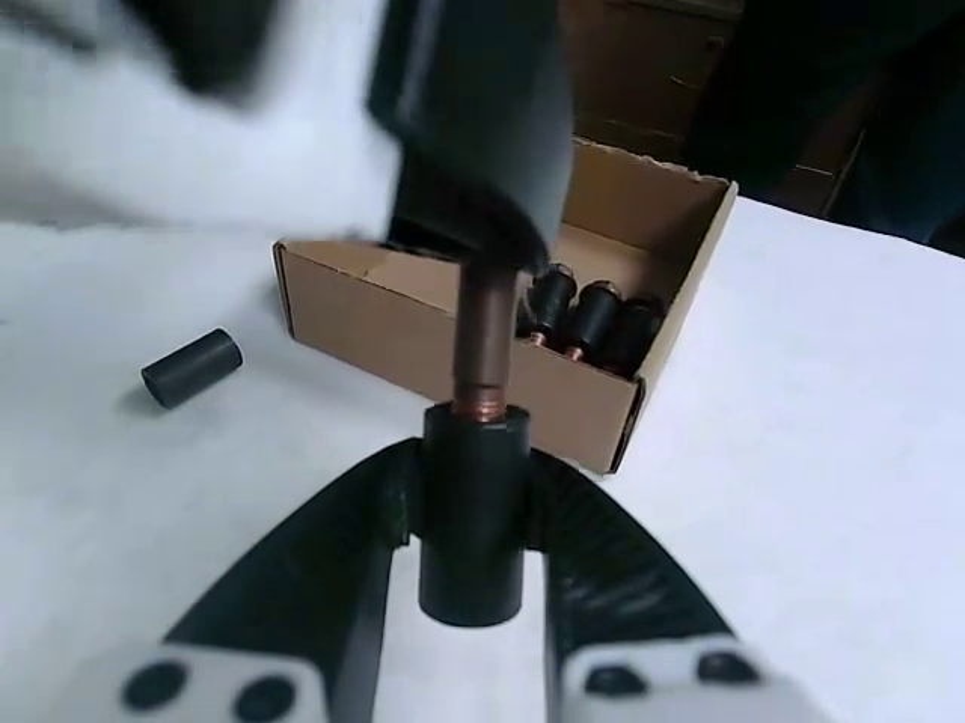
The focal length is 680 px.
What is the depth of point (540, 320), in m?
0.297
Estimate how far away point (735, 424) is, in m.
0.289
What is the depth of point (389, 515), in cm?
11.2
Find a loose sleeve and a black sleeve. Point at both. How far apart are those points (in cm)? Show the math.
Loose sleeve: at (193, 366), depth ≈ 26.9 cm
Black sleeve: at (472, 552), depth ≈ 12.5 cm
Difference across the image ≈ 11.9 cm
Depth difference = 26.9 - 12.5 = 14.4 cm
Total distance = √(difference across the image² + depth difference²) = √(11.9² + 14.4²) = 18.7 cm
